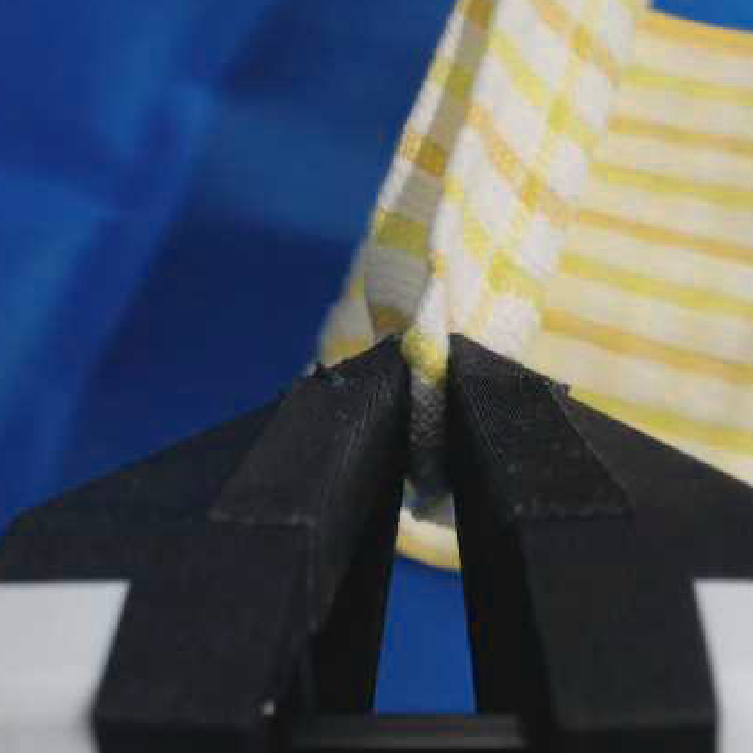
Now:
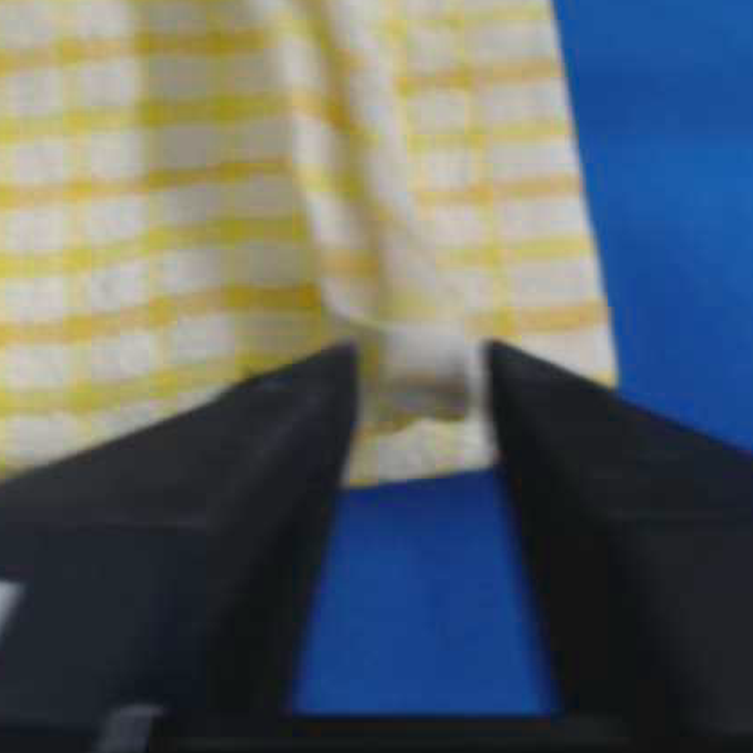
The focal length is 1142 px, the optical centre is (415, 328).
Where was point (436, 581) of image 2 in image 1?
out of view
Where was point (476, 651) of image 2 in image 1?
out of view
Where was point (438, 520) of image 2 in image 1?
out of view
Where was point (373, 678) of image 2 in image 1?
out of view
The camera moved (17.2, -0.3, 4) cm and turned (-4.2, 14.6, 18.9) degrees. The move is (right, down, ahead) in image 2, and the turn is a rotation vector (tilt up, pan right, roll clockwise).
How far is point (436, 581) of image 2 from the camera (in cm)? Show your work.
Match in image 1: out of view, so can't triangulate
Depth ≈ 18.7 cm
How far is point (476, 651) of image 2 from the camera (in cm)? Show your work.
Match in image 1: out of view, so can't triangulate
Depth ≈ 18.4 cm
